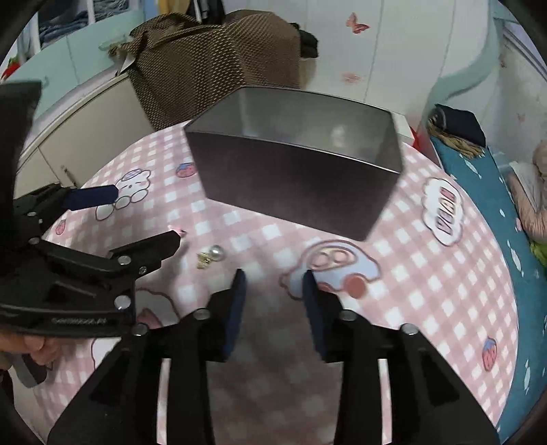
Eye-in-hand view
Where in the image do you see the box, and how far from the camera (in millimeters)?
301,191, 132 mm
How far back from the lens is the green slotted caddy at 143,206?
No green slotted caddy visible
